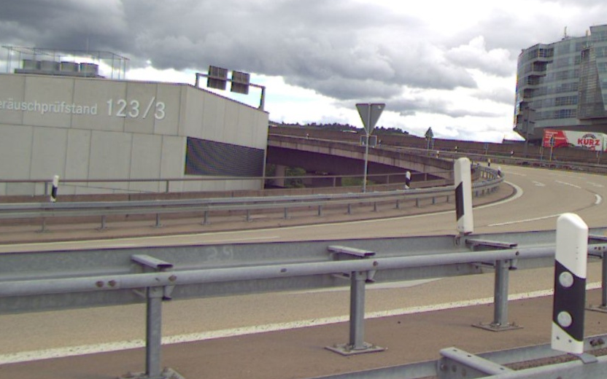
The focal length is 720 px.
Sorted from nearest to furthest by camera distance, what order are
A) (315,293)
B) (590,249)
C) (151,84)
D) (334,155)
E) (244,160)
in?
(590,249) → (315,293) → (151,84) → (244,160) → (334,155)

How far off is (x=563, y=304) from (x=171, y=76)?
52.8m

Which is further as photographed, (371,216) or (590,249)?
(371,216)

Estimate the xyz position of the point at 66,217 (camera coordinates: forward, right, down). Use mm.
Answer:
(17515, -5589, 623)

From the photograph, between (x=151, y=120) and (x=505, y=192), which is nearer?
(x=505, y=192)

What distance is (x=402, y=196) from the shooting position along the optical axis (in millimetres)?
26023

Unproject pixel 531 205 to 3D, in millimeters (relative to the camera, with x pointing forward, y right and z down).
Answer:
(23818, 7723, 548)

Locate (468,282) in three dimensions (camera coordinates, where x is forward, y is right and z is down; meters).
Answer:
(7.78, 1.82, 0.98)

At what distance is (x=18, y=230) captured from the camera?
15.6 m

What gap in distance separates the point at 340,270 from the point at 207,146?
5822 centimetres

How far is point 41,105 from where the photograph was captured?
59.1 meters

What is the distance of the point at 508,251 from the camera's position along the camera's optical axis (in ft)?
17.2

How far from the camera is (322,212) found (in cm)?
2056

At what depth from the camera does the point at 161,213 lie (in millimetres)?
18777

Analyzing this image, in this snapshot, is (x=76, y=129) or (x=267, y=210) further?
(x=76, y=129)

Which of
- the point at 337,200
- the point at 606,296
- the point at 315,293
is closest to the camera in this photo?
the point at 606,296

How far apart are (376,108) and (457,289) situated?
16.9 metres

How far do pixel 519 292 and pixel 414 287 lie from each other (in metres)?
1.21

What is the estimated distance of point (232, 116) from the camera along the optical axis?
6759cm

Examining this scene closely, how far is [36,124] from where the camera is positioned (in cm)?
5917

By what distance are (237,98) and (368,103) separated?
45.8 m

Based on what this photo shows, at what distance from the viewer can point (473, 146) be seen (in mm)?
74588

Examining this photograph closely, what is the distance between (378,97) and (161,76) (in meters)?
36.1
